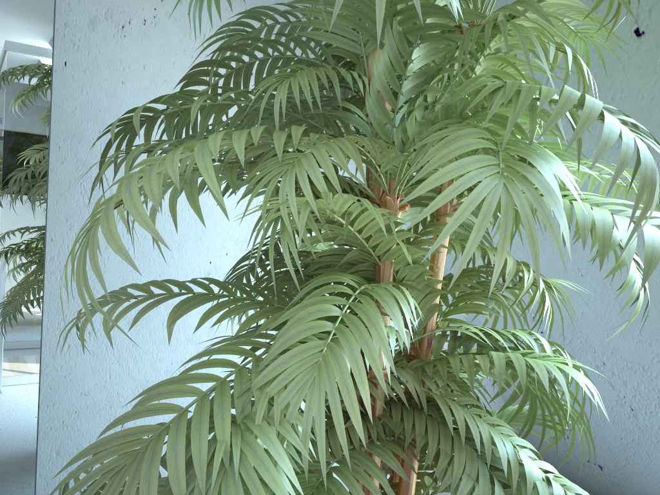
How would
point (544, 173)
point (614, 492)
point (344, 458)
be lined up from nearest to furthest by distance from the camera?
point (544, 173) < point (344, 458) < point (614, 492)

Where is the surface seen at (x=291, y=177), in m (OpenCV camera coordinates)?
(-0.04, -0.07, 0.61)

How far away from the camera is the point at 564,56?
992mm

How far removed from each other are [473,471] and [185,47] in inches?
59.4

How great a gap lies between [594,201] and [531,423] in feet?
1.39

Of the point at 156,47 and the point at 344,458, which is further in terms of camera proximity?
the point at 156,47

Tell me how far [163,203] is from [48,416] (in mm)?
692

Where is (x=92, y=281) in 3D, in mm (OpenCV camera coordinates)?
(-693, 101, 1668)

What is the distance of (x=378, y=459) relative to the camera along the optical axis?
0.86 meters

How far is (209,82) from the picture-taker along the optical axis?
38.4 inches

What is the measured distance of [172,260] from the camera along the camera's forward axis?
1.79m

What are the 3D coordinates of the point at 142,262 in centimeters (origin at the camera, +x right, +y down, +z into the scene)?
(-57, 5, 174)

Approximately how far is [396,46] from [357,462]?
56 cm

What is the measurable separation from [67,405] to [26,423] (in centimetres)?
11

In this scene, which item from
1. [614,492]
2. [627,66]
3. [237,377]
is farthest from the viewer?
[614,492]

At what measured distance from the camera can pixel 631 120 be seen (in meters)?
0.51

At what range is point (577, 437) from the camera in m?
2.41

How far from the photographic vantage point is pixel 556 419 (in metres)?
2.45

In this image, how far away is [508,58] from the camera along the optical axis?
2.40 feet

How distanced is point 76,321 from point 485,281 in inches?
27.1

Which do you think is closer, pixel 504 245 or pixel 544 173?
pixel 504 245

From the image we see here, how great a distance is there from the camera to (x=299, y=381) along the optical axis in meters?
0.61

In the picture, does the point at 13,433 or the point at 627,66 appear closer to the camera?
the point at 627,66
